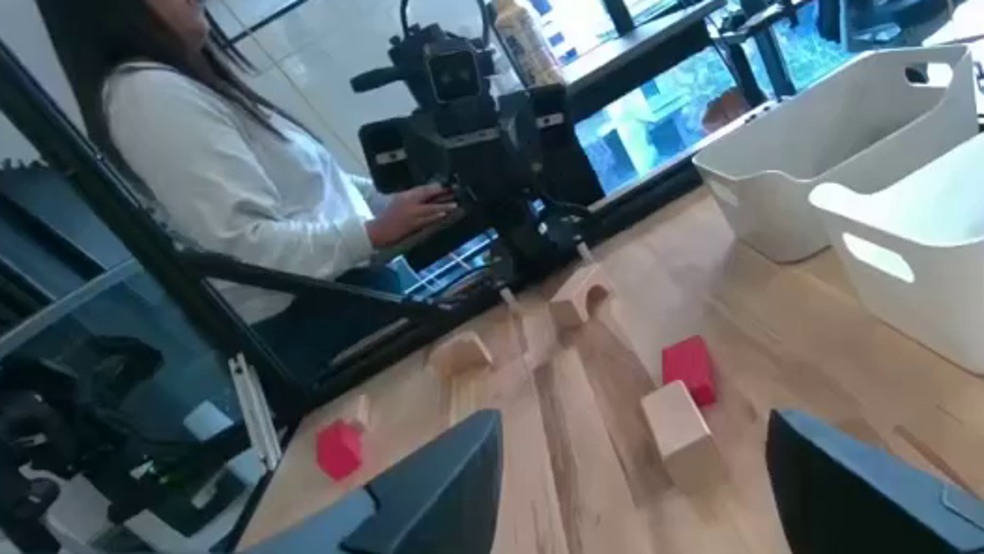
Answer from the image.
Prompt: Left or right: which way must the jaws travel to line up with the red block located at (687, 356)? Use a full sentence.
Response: Relative to the end effector, the red block located at (687, 356) falls on the right.

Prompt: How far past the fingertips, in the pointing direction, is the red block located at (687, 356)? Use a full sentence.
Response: The forward distance from the fingertips along the approach axis to the red block located at (687, 356) is 288 mm.

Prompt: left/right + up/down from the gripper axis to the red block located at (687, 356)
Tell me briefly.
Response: Go 59 mm right and 108 mm down.

